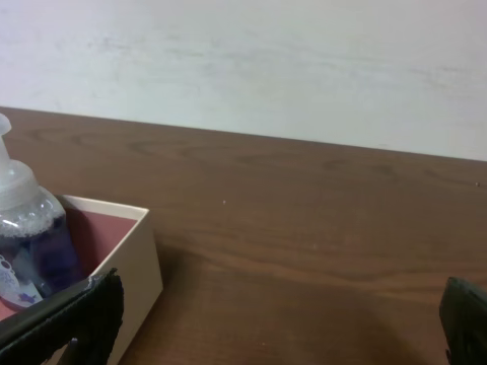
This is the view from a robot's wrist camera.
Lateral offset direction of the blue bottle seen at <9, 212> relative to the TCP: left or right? left
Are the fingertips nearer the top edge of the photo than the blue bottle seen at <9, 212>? no
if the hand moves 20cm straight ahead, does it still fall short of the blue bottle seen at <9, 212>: no
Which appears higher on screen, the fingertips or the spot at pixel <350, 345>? the fingertips
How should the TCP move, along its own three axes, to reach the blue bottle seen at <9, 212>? left: 18.3cm, down: 4.0cm, forward: 11.9cm
